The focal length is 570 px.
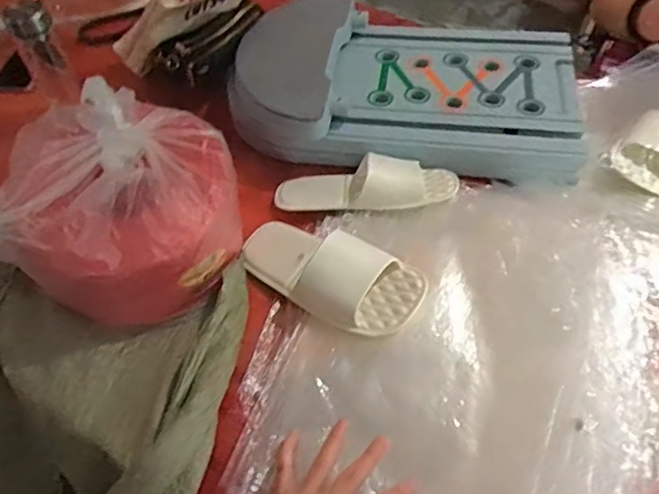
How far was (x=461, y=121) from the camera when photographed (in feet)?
2.71

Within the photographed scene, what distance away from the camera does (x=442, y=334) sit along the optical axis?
628 mm

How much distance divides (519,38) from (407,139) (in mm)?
294

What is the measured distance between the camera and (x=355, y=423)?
592mm

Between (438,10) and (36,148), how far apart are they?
176.4cm

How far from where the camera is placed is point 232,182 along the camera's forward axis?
0.68 m

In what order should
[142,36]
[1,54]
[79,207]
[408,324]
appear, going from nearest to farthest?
[79,207] < [408,324] < [142,36] < [1,54]

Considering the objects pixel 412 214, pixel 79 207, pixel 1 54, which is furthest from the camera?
pixel 1 54

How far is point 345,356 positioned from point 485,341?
147mm

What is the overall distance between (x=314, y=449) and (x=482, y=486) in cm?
16.3

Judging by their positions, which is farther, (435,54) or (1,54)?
(1,54)

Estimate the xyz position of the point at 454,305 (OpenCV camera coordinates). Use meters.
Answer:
(0.137, 0.065, 0.639)

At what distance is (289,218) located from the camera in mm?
797

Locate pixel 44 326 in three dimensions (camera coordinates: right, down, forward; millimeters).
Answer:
(-340, 95, 657)

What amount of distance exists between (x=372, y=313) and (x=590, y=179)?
1.206 feet

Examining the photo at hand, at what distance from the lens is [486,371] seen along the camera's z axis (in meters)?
0.59

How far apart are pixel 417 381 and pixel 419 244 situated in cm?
17.3

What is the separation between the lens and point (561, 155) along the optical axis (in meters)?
0.79

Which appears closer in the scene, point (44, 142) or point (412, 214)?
point (44, 142)

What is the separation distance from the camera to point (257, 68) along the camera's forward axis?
2.972 ft

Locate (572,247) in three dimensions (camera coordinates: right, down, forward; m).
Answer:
(0.249, 0.000, 0.607)

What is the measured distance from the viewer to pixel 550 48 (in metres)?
0.90
